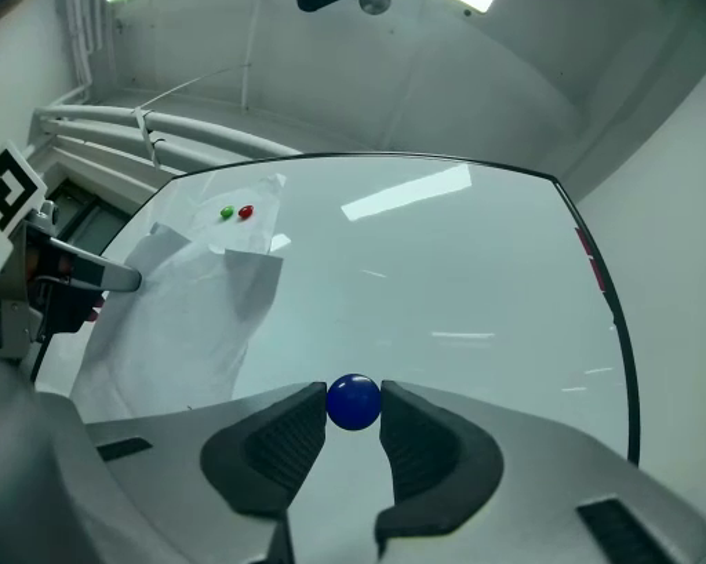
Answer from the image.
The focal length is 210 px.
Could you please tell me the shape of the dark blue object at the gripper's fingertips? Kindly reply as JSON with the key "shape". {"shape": "round"}
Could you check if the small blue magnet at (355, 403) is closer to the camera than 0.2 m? Yes.
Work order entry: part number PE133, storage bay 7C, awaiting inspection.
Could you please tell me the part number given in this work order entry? Part number PE133.
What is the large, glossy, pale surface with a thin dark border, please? It appears to be a whiteboard.
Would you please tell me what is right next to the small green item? A small red item is right next to the small green one.
